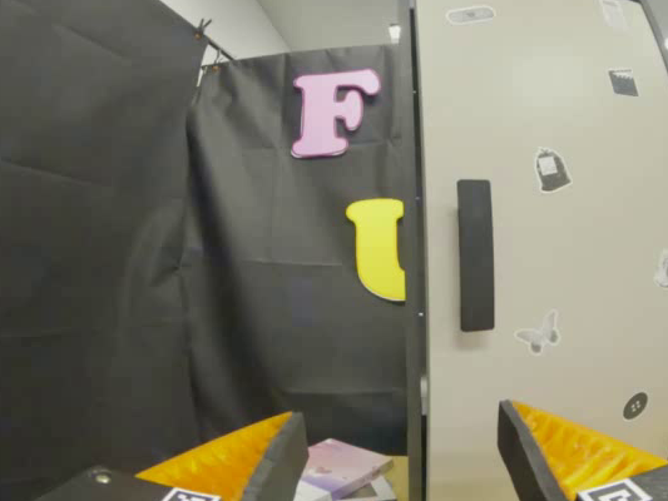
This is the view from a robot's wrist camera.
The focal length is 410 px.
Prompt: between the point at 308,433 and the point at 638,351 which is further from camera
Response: point at 308,433

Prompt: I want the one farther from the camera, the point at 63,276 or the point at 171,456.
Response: point at 171,456

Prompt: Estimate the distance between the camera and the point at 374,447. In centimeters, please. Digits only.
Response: 97.0

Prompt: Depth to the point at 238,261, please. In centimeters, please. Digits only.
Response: 109.6

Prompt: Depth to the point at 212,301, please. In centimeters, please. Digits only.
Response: 111.1

